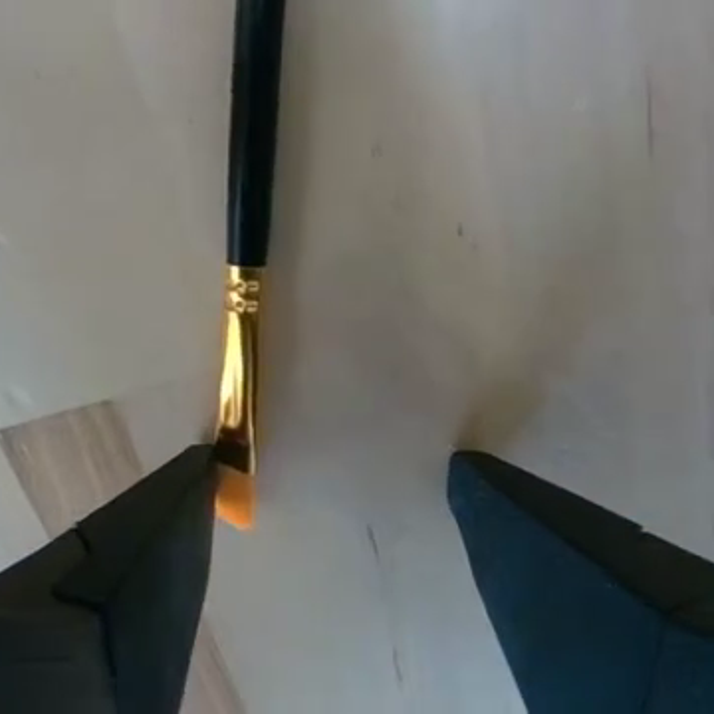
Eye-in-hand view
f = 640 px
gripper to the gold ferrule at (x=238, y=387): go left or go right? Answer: left
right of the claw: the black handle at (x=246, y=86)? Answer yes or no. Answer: no
